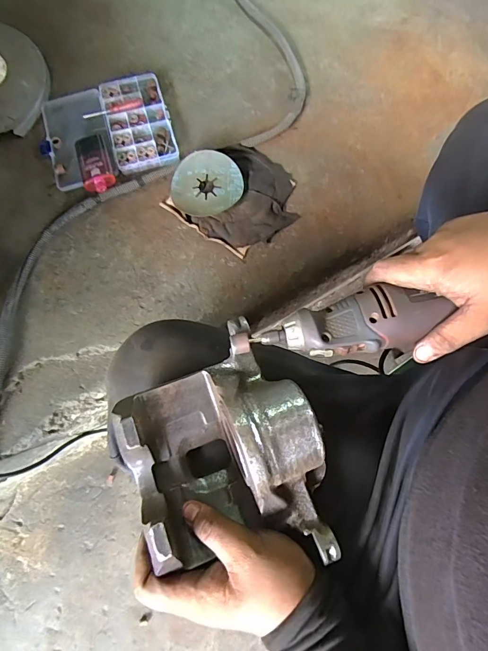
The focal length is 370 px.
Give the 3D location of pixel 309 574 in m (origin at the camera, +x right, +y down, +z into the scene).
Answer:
(0.042, 0.159, 0.240)

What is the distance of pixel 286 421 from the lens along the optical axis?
23.8 cm

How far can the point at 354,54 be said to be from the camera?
67.0 cm

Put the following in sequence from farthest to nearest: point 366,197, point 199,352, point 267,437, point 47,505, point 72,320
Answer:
point 47,505, point 366,197, point 72,320, point 199,352, point 267,437

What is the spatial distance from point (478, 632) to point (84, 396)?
487mm

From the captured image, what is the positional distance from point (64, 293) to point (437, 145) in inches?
24.63

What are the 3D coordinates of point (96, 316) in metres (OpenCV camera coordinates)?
(-0.209, -0.012, 0.531)

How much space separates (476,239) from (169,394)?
236mm

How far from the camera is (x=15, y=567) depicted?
0.64 m

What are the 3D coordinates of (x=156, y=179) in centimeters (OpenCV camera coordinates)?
(-13.9, -23.2, 59.6)

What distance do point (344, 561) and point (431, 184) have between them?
0.41 meters

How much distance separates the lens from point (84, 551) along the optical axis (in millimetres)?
645

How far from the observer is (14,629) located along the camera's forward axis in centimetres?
61.3

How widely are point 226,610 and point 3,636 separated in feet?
2.09

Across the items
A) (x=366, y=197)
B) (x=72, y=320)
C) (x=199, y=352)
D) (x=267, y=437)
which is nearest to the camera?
(x=267, y=437)

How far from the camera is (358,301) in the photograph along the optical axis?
0.27 m

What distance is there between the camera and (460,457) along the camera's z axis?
201mm

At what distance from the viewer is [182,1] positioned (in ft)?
2.31

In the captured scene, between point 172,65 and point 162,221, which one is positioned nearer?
point 162,221

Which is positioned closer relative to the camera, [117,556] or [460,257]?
[460,257]

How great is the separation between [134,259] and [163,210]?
0.301 ft

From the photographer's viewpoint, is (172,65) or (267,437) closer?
(267,437)

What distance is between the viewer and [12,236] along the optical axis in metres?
0.57
